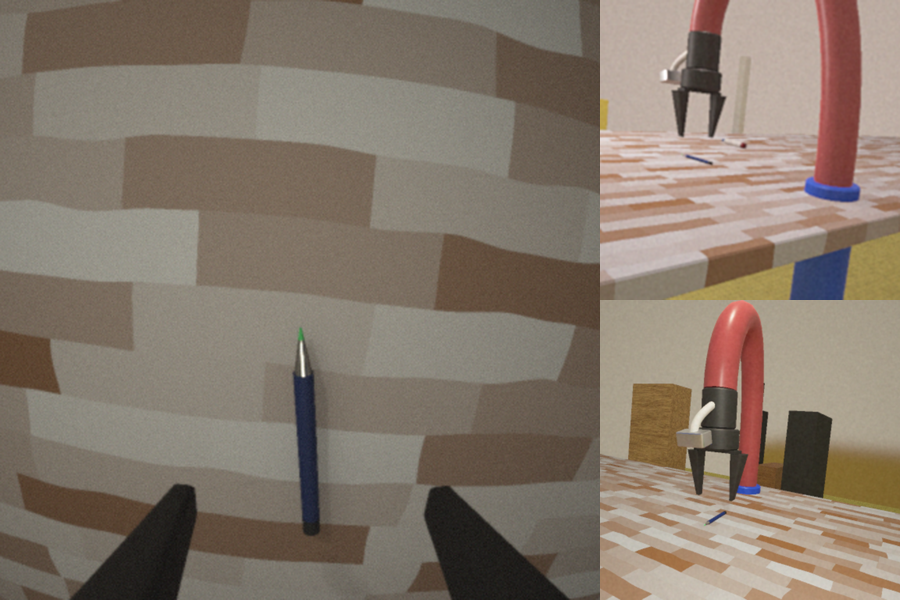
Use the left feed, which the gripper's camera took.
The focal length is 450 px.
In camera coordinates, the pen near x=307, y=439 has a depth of 16.1 centimeters.
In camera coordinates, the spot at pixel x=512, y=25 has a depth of 12.8 centimeters.
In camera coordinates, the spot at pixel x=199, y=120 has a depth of 13.8 centimeters.
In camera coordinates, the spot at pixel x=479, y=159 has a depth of 14.2 centimeters.
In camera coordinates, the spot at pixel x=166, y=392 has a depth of 16.4 centimeters.
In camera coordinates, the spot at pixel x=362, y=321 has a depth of 15.7 centimeters.
